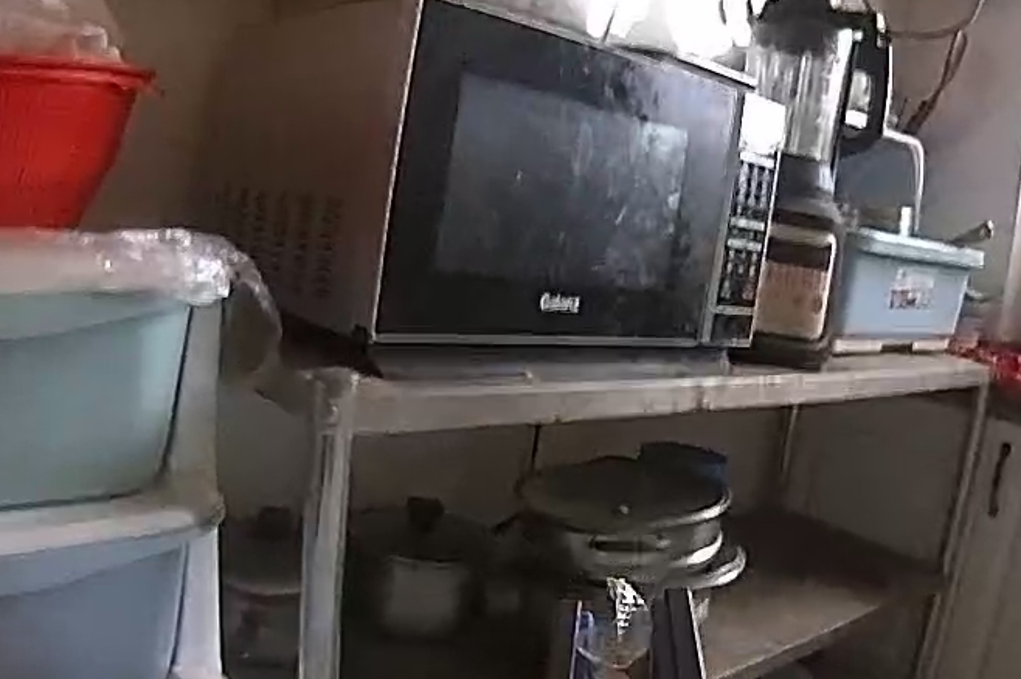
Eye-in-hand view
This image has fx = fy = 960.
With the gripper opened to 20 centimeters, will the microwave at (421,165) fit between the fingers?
No

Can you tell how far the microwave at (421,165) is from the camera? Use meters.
Relative to the camera, the microwave at (421,165) sits at a depth of 0.655 meters.

